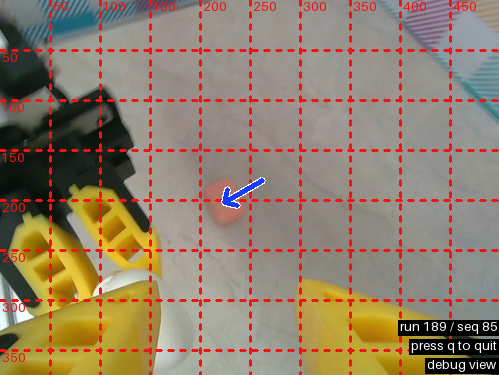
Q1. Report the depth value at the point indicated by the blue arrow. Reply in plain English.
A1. In camera coordinates, the point indicated by the blue arrow has a depth of 0.446 metres.

